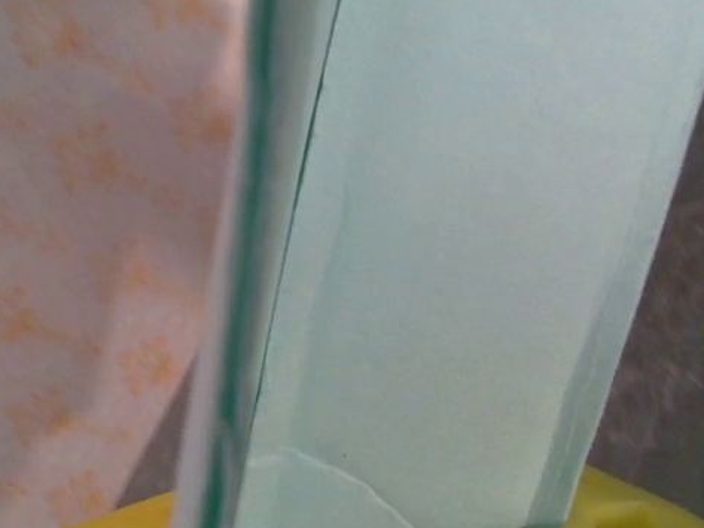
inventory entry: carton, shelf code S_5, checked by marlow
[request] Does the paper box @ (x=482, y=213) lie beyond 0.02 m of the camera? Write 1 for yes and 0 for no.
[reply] 1
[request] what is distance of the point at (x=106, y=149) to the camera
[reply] 0.456 m
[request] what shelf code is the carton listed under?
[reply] the carton is listed under shelf code S_5.
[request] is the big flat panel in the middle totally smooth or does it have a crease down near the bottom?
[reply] it has a pale curved crease near the bottom.
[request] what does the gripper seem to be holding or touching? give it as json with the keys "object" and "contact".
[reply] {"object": "pale green box-like thing", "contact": "seems to be between the yellow parts at the bottom edge, but the grip itself isn't clear"}
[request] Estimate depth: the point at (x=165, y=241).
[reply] 0.499 m
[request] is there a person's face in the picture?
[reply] no, there's no face in the picture.
